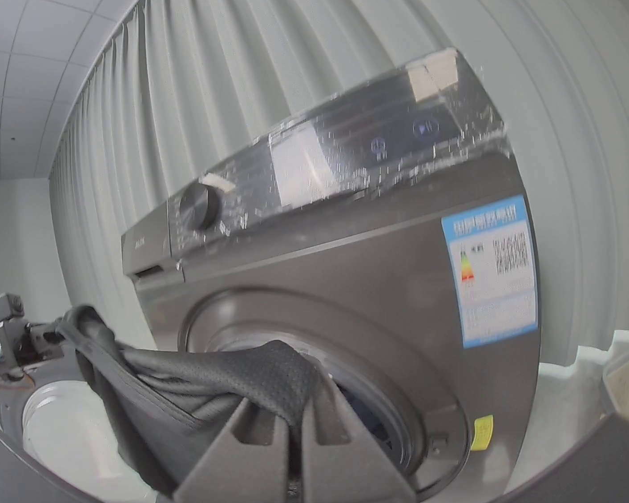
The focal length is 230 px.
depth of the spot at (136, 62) Around 38.3 in.
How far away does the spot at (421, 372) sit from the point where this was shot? The camera is 7.9 in from the spot at (421, 372).
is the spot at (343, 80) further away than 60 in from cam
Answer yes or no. No.
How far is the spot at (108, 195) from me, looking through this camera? Looks like 50.1 in.
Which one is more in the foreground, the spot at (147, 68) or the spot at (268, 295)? The spot at (268, 295) is nearer the lens.
